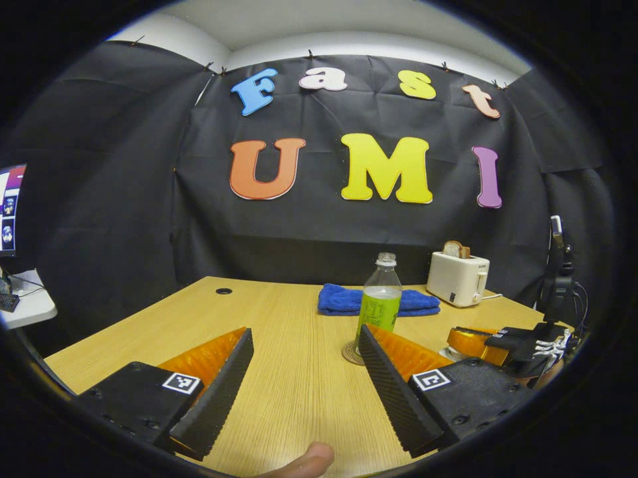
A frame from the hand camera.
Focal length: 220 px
the spot at x=389, y=111 camera range (centimeters) ... 69
greater camera distance (the spot at x=153, y=183, the spot at x=345, y=349) ... spot at x=153, y=183
the spot at x=373, y=285 depth value (centimeters) ... 28
camera proximity the spot at x=281, y=236 vs the spot at x=280, y=358 ... spot at x=280, y=358
